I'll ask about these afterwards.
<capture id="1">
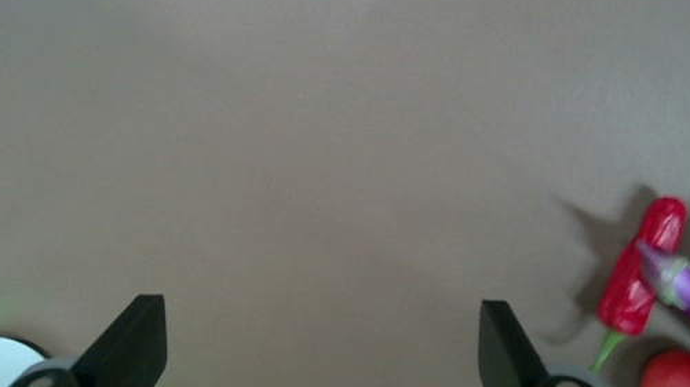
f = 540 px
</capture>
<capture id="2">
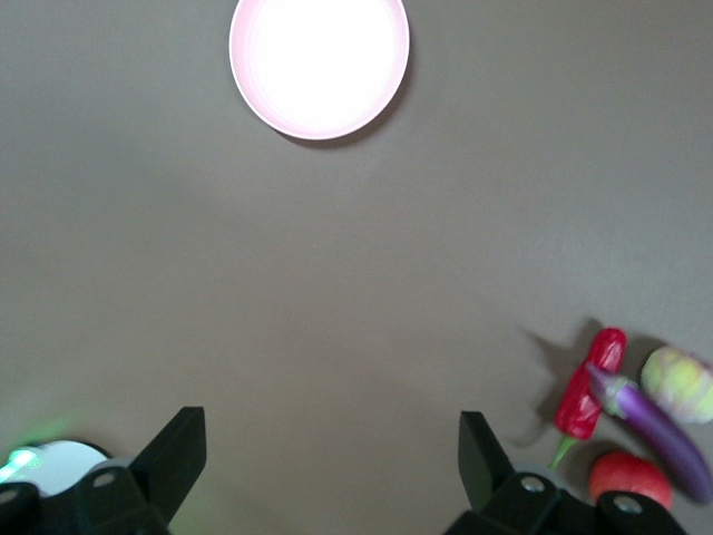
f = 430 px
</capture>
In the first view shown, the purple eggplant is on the right.
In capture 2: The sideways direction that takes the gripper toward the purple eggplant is right.
